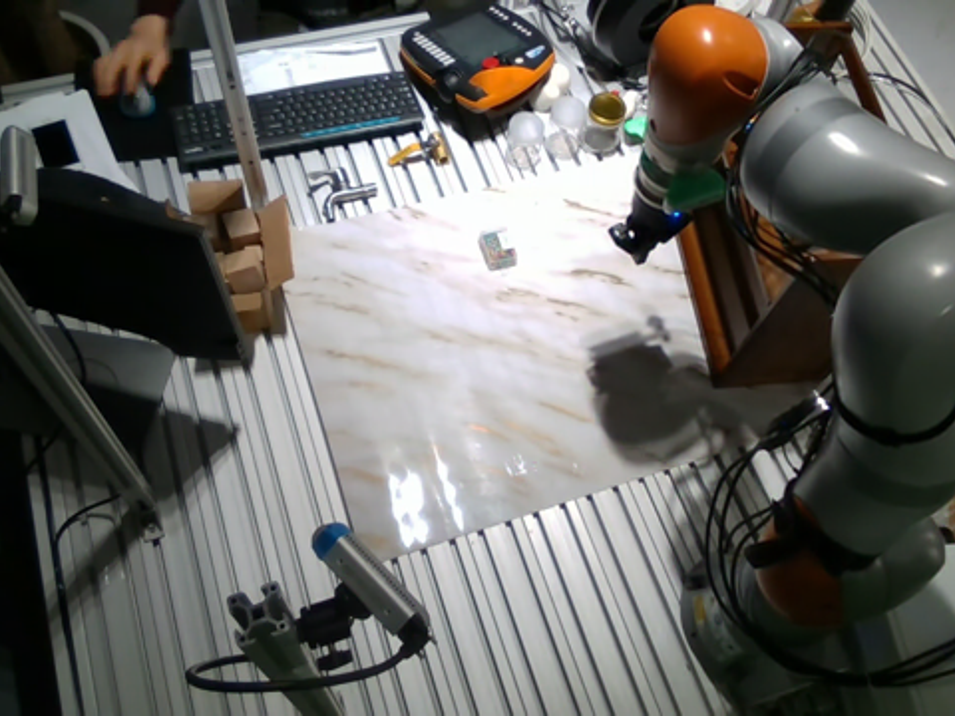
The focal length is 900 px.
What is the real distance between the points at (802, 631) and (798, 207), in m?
0.465
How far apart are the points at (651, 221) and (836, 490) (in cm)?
45.8
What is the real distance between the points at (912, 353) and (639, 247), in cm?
61.0
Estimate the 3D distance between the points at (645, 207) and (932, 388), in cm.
53.3
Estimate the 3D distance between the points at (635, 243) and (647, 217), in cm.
8.9
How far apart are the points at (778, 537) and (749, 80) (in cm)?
49.0
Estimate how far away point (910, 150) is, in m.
0.817
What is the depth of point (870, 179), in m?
0.814
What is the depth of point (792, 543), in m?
0.951
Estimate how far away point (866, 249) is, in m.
0.855
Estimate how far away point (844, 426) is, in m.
0.874
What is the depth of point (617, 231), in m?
1.246
